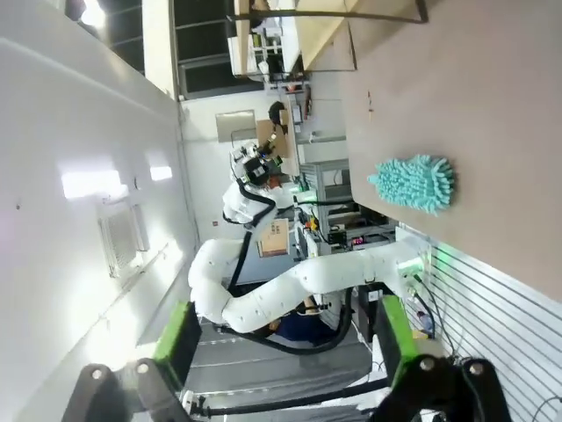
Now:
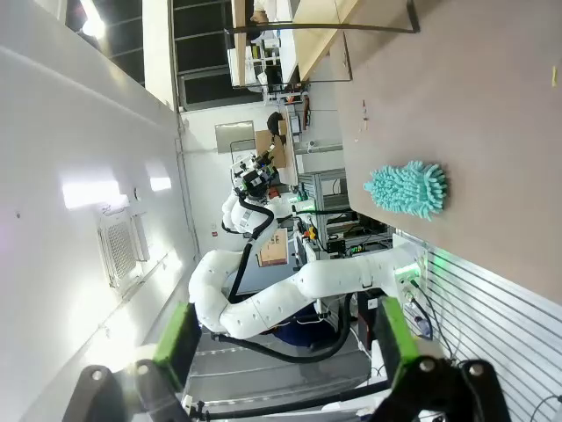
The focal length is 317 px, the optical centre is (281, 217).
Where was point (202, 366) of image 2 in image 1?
[203, 356]
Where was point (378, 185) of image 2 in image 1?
[383, 178]
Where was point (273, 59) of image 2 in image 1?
[274, 48]
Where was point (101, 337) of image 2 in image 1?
[101, 328]
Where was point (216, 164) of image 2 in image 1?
[217, 154]
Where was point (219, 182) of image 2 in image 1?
[220, 171]
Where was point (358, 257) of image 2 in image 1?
[361, 251]
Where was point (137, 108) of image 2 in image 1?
[137, 97]
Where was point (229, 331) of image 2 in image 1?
[231, 325]
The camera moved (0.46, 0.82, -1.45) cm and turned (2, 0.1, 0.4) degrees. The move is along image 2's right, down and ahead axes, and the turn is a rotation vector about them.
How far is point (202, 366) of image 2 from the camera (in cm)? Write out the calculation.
In image 1: (203, 356)
Lens distortion: too large to triangulate
Depth ≈ 331.1 cm
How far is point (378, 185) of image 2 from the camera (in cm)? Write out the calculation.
In image 1: (383, 178)
Lens distortion: small
Corrected for the turn = (383, 178) rotated by (-2, -0.1, -0.4) degrees = (382, 189)
Parallax in x = 382 − 378 = 4 px, too small to triangulate
Depth ≈ 75.7 cm
